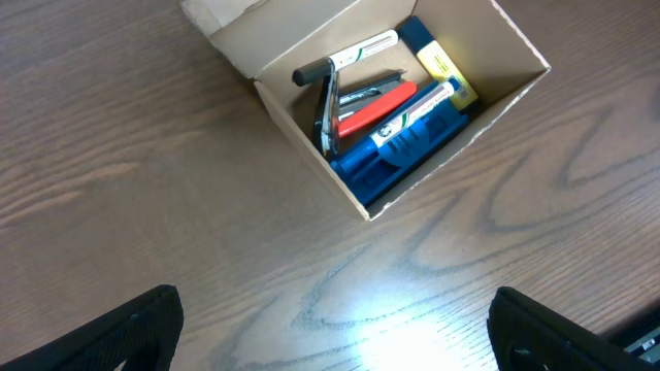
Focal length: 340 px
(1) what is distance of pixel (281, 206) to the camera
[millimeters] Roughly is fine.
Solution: 341 millimetres
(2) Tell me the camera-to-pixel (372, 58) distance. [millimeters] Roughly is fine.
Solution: 357 millimetres
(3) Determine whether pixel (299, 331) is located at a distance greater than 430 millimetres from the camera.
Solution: no
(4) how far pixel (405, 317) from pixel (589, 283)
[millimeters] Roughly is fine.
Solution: 198 millimetres
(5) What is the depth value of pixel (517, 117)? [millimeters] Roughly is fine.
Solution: 361 millimetres
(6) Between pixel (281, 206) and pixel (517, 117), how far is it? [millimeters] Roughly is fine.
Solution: 271 millimetres
